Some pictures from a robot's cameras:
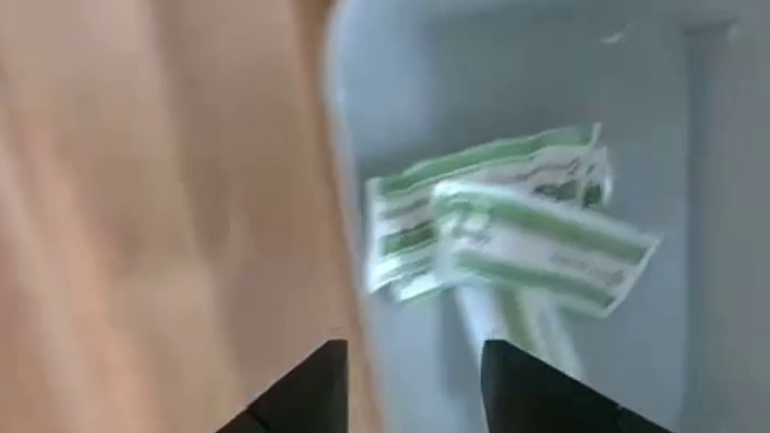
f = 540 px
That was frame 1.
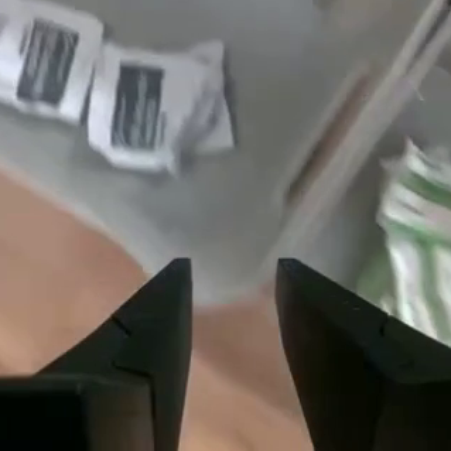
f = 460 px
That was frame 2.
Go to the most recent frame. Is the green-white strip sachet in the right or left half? Right
